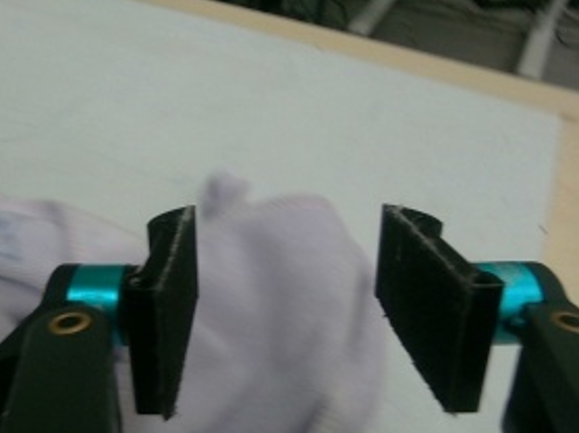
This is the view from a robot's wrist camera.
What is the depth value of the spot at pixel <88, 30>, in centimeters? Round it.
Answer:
About 41 centimeters.
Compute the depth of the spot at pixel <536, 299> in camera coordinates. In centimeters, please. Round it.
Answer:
About 8 centimeters.
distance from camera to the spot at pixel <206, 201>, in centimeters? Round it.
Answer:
About 27 centimeters.
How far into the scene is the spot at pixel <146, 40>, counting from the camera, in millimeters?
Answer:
About 397 millimeters.
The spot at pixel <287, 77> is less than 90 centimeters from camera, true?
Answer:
Yes.
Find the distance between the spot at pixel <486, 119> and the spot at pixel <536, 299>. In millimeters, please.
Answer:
About 306 millimeters.
